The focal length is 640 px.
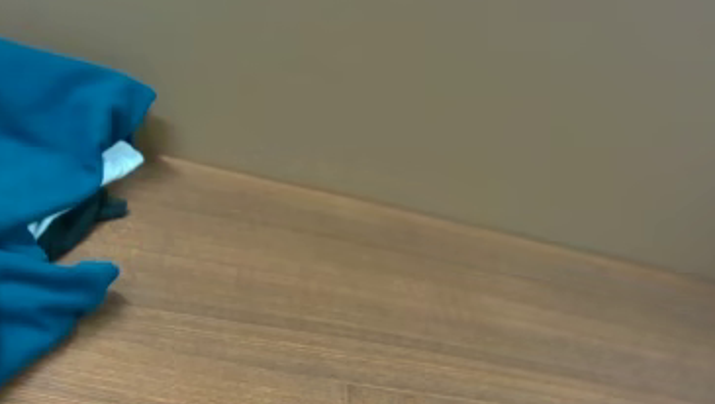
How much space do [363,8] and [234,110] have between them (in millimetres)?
144

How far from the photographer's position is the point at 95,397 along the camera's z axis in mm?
310

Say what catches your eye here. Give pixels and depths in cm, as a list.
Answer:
- plain brown wall (457,34): 56.9 cm
- blue garment (47,132): 48.1 cm

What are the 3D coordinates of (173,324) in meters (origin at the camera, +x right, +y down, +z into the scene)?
(-0.114, 0.076, 0.381)

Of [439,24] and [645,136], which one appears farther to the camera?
[645,136]

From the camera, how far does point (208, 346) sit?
37.4cm

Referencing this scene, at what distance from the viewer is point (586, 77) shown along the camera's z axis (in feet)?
1.972

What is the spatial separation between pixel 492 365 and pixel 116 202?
30.4 centimetres

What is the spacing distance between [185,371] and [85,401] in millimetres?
59

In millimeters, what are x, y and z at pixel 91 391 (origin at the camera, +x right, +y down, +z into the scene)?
(-139, 98, 313)

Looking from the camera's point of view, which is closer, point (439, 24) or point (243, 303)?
point (243, 303)

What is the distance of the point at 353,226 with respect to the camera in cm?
58.0

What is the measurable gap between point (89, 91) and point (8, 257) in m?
0.210

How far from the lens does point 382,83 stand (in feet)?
1.915

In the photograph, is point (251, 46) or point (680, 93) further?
point (680, 93)

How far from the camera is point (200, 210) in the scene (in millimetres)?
521

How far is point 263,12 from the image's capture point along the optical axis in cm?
54.2

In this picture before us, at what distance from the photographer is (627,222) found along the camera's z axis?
26.87 inches
